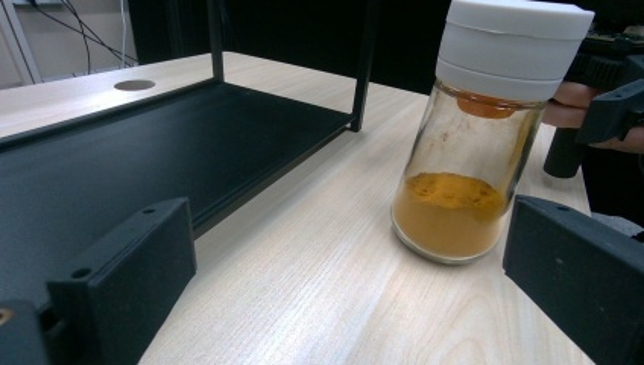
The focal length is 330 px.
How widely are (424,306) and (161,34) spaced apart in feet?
5.40

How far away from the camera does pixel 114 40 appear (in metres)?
1.54

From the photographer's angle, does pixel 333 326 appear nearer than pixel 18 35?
Yes

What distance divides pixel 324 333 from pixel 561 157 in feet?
0.88

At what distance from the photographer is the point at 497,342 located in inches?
6.82

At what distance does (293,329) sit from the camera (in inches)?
6.68

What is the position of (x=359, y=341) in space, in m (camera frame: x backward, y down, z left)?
(-0.167, 0.080, -0.019)

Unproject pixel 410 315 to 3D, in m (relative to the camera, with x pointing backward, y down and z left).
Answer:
(-0.183, 0.074, -0.049)

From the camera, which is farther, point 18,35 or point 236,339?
point 18,35

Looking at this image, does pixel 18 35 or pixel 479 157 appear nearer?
pixel 479 157

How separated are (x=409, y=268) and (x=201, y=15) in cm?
150.1

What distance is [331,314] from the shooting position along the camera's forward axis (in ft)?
0.59

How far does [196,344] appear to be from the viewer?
0.509 ft

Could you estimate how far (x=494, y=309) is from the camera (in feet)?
0.63

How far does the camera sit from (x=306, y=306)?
0.597 ft

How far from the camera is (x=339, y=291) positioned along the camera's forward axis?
0.633 ft

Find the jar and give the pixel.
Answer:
(473, 152)

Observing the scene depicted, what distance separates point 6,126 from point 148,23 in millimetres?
1383
